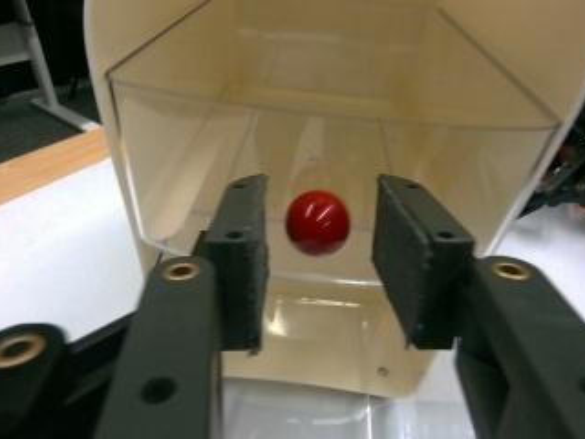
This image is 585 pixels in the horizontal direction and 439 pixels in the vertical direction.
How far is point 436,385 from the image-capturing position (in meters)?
0.22

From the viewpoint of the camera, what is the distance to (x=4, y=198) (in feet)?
1.07

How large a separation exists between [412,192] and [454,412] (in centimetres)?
16.2

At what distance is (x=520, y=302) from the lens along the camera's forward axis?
0.07 m

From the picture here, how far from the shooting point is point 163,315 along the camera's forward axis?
0.06 meters

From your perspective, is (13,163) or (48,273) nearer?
(48,273)

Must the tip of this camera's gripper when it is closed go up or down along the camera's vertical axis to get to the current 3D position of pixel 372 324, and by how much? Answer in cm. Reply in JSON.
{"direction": "down", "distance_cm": 5.4}

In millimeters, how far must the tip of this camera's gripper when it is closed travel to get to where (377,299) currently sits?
144

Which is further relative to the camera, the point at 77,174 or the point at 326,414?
the point at 77,174

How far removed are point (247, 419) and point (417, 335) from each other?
0.14 m

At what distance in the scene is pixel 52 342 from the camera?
61 mm

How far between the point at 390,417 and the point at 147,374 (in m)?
0.19

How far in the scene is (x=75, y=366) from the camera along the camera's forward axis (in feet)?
0.21

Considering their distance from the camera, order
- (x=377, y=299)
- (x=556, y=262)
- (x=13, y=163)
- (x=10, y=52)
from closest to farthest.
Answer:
(x=377, y=299)
(x=556, y=262)
(x=13, y=163)
(x=10, y=52)

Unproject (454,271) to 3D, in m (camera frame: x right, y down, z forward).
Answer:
(0.033, 0.011, 0.081)

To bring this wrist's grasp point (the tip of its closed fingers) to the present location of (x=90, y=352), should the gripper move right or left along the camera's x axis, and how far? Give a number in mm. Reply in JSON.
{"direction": "left", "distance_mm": 45}

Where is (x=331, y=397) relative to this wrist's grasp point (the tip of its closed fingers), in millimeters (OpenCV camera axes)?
(11, 87, 96)

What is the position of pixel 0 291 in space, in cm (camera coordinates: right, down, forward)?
(-18.3, 4.5, 24.8)

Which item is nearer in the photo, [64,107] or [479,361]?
[479,361]

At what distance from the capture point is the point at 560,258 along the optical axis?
1.028ft

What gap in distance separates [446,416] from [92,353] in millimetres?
199

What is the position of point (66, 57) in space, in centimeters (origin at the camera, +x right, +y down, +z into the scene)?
(-109.1, -78.3, 191.1)

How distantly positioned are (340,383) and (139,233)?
0.409ft

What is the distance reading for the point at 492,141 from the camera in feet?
0.47

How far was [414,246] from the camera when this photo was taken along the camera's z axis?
0.09 meters

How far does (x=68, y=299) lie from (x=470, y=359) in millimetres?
246

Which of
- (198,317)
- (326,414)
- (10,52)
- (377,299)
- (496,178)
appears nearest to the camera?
(198,317)
